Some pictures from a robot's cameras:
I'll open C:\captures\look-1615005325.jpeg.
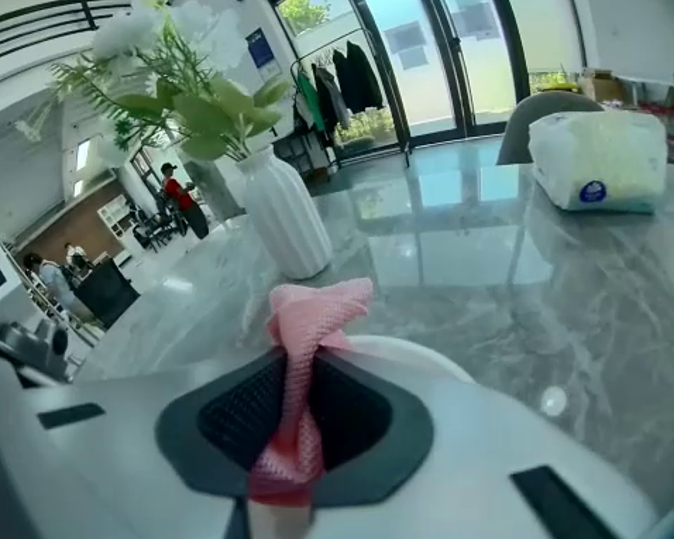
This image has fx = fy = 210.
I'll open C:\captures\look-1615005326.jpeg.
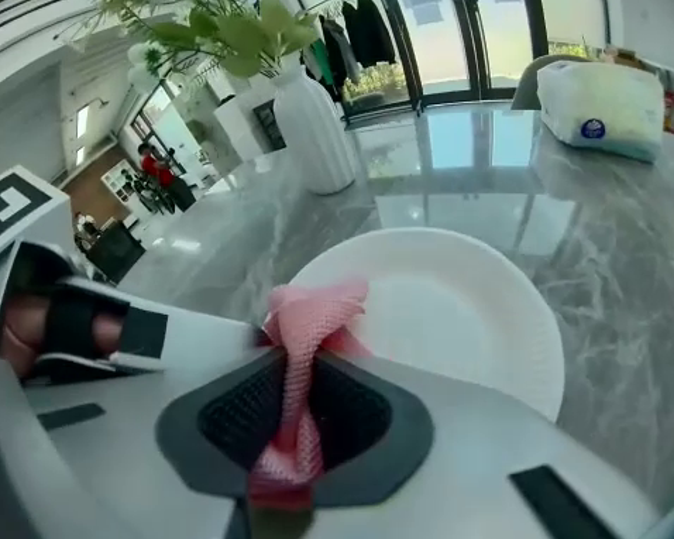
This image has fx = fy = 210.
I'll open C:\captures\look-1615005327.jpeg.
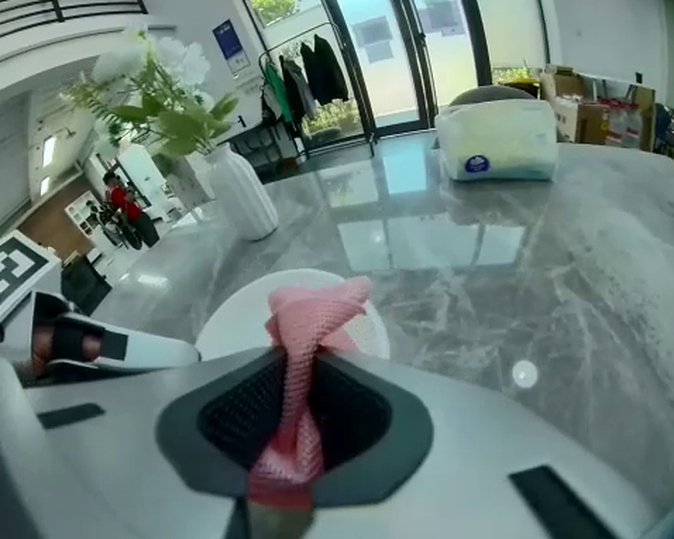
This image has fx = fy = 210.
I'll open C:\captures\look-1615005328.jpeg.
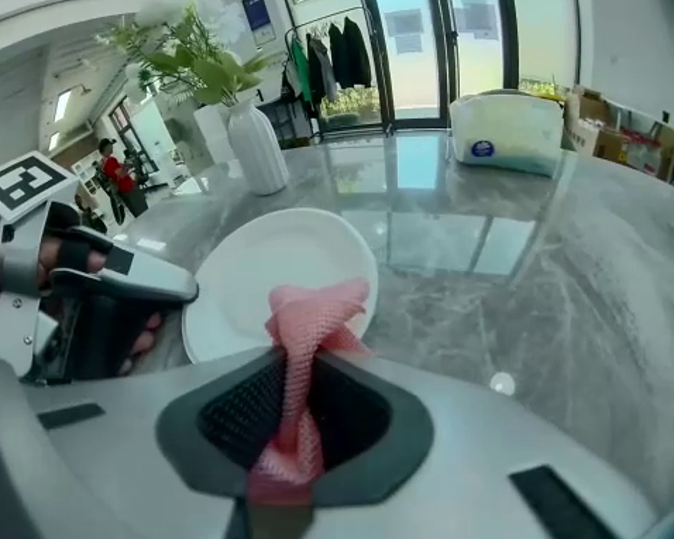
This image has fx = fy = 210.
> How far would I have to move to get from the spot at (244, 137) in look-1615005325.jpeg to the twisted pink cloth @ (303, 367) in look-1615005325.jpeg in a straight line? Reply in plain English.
The 3D distance between the spot at (244, 137) in look-1615005325.jpeg and the twisted pink cloth @ (303, 367) in look-1615005325.jpeg comes to 16.3 centimetres.
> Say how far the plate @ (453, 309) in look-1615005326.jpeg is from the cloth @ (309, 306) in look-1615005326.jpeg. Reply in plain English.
Between the plate @ (453, 309) in look-1615005326.jpeg and the cloth @ (309, 306) in look-1615005326.jpeg, the distance is 7.5 centimetres.
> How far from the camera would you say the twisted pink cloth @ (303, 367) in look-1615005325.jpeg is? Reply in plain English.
The range from the camera to the twisted pink cloth @ (303, 367) in look-1615005325.jpeg is 10.1 centimetres.
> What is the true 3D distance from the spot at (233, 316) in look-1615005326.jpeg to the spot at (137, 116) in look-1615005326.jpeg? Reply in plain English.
From the spot at (233, 316) in look-1615005326.jpeg to the spot at (137, 116) in look-1615005326.jpeg it is 565.0 centimetres.
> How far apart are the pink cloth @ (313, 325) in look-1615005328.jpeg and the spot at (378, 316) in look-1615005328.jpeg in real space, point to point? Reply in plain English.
From the pink cloth @ (313, 325) in look-1615005328.jpeg to the spot at (378, 316) in look-1615005328.jpeg it is 4.6 centimetres.
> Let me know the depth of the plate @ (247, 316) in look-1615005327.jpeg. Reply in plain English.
The picture puts the plate @ (247, 316) in look-1615005327.jpeg at a depth of 17.4 centimetres.
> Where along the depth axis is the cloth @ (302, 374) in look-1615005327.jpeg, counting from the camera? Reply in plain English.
The distance between the lens and the cloth @ (302, 374) in look-1615005327.jpeg is 10.1 centimetres.
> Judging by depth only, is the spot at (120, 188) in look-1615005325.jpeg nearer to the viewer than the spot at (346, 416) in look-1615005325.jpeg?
No.
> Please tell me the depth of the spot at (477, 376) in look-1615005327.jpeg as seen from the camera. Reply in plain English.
Measured from the camera, the spot at (477, 376) in look-1615005327.jpeg is 11.0 centimetres away.
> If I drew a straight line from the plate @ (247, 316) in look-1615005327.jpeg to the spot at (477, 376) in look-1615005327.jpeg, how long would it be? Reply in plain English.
The real-world distance between the plate @ (247, 316) in look-1615005327.jpeg and the spot at (477, 376) in look-1615005327.jpeg is approximately 17.2 centimetres.
